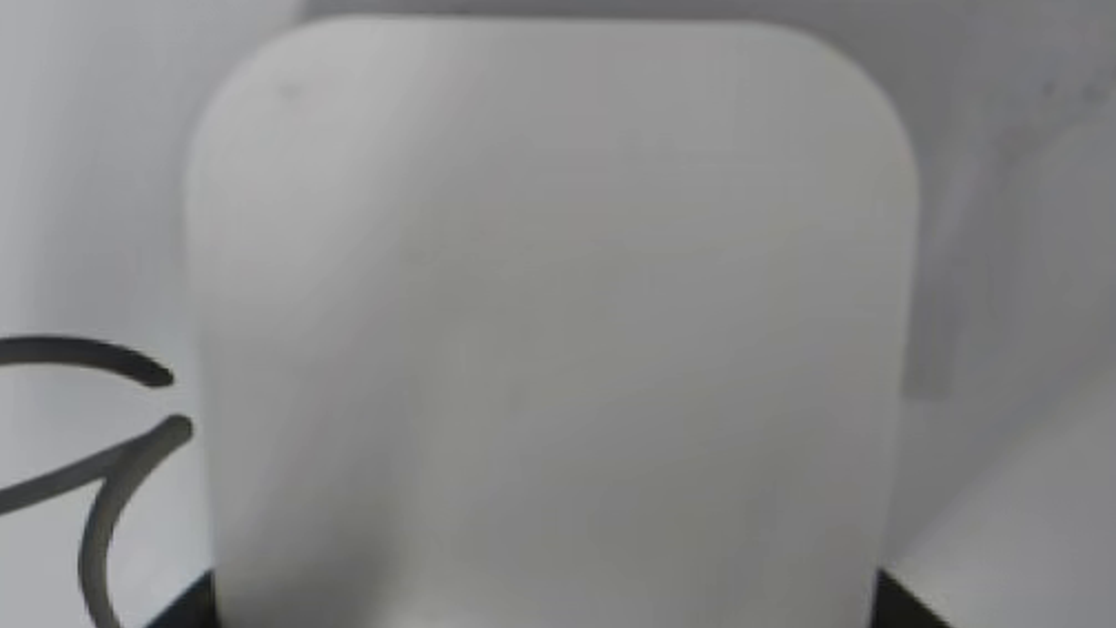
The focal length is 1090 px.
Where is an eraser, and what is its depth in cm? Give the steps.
Position in the image: (553, 475)
Opposite edges: (211, 499), (884, 499)
Apparent span = 884 − 211 = 673 px
True span ≈ 6.0 cm
Distance from the camera = focal length × true span ÷ apparent span = 1090 × 6.0 ÷ 673 = 9.7 cm
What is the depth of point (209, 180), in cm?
8.9
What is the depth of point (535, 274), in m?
0.09
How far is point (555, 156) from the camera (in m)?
0.09
